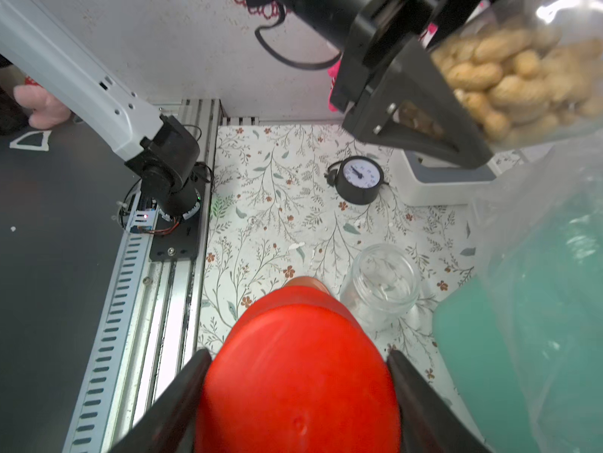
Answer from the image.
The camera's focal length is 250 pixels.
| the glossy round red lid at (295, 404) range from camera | 0.07 metres |
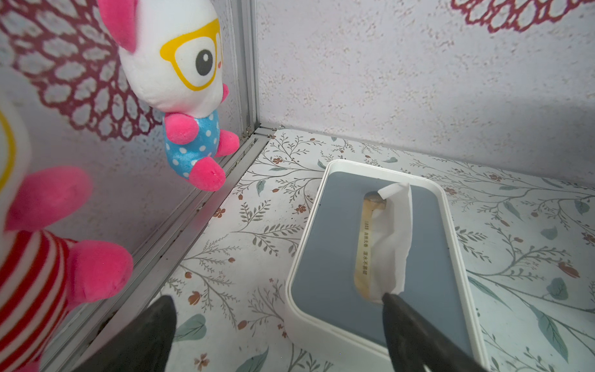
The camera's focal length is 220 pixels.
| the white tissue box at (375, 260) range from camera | 0.17 metres |
